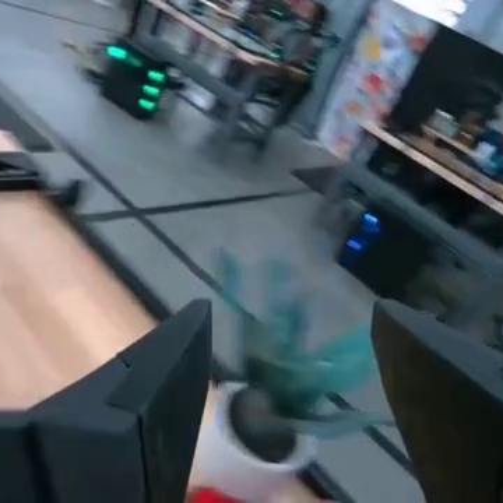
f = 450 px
Input: From fingertips to the white pot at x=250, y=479, what's the distance?
[a] 361 millimetres
[b] 645 millimetres
Output: a
